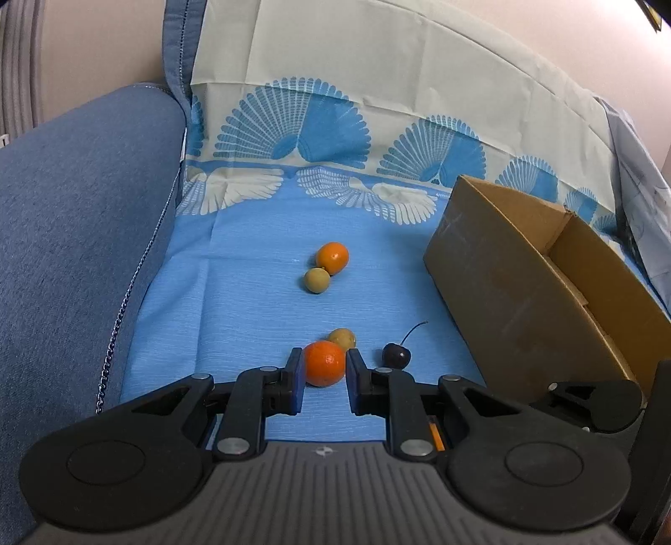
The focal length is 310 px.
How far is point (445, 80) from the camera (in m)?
0.50
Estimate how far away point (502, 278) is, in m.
0.28
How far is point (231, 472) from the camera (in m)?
0.05
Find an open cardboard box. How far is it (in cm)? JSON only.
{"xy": [541, 285], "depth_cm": 23.1}
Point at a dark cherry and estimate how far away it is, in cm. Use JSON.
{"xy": [396, 355], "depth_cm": 27.4}
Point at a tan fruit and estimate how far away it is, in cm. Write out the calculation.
Location: (343, 338)
Edge pixels: (332, 330), (355, 346)
Size in pixels = sqrt((355 - 332)^2 + (346 - 330)^2) = 28 px
Physical size: about 2.5 cm
Distance = focal length * physical size / size in pixels = 310 * 2.5 / 28 = 27.7 cm
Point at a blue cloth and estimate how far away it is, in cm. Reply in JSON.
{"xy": [252, 302], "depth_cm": 31.1}
